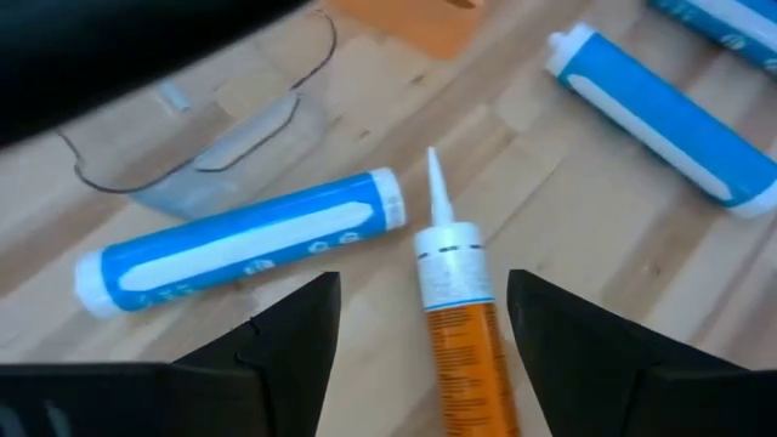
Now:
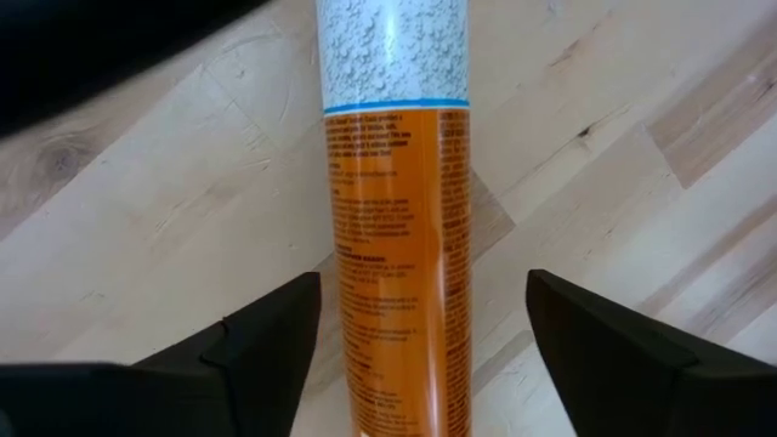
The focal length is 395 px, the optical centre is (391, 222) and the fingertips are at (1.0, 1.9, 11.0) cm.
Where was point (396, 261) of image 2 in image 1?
[473, 378]
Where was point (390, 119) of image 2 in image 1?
[460, 309]
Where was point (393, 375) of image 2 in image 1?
out of view
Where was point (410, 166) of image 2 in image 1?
[474, 329]
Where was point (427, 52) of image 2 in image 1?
[472, 279]
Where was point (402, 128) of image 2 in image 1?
[466, 312]
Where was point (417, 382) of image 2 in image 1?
out of view
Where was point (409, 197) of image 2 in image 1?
[476, 344]
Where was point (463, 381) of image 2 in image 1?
out of view
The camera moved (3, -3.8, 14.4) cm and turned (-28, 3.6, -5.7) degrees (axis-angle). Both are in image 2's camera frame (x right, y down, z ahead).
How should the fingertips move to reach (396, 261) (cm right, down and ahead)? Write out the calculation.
In image 1: (473, 378)
Lens distortion: small
Without the rotation = (473, 378) rotated by (28, -3.6, 5.7) degrees = (437, 183)
Disparity in y = 183 - 261 = -78 px
Pixels from centre = 183 - 222 = -39 px
Depth = (focal length * move down - pixels from centre * move ahead) / disparity = (395 * (-3.8) - (-39) * 14.4) / (-78) = (-1501 - (-561.6)) / (-78) = -939.4 / (-78) = 12.0 cm
Right of the camera = (x - centre x) * depth / focal length = (396 - 391) * 12.0 / 395 = 0.2 cm
Down from the camera = (y - centre y) * depth / focal length = (261 - 222) * 12.0 / 395 = 1.2 cm
From the fingertips = (right, down, depth) - fingertips = (0.2, 1.2, 12.0) - (1.0, 1.9, 11.0) = (-0.8, -0.7, 1.0) cm
Is that point where the fingertips would close? maybe
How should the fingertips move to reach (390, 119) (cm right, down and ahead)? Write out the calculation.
In image 1: (460, 309)
Lens distortion: small
Without the rotation = (460, 309) rotated by (28, -3.6, 5.7) degrees = (436, 118)
Disparity in x = 436 - 390 = 46 px
Pixels from centre = 436 - 391 = 45 px
Depth = (focal length * move right - pixels from centre * move ahead) / disparity = (395 * 3 - 45 * 14.4) / 46 = (1185 - 648) / 46 = 537 / 46 = 11.7 cm
Right of the camera = (x - centre x) * depth / focal length = (390 - 391) * 11.7 / 395 = 0.0 cm
Down from the camera = (y - centre y) * depth / focal length = (119 - 222) * 11.7 / 395 = -3.1 cm
From the fingertips = (right, down, depth) - fingertips = (0.0, -3.1, 11.7) - (1.0, 1.9, 11.0) = (-1.0, -5.0, 0.7) cm
Is that point where the fingertips would close? no
